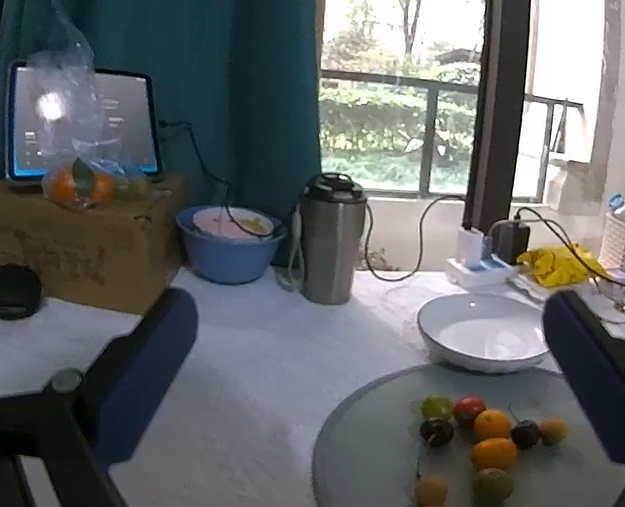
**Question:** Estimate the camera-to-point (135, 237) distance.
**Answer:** 17.6 inches

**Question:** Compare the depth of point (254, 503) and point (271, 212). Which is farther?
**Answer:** point (271, 212)

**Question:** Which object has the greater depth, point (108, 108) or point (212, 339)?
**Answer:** point (108, 108)

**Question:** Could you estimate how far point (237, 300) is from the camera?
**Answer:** 22.2 inches

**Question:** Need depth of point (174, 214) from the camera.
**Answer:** 22.3 inches

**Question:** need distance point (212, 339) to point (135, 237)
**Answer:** 5.6 inches

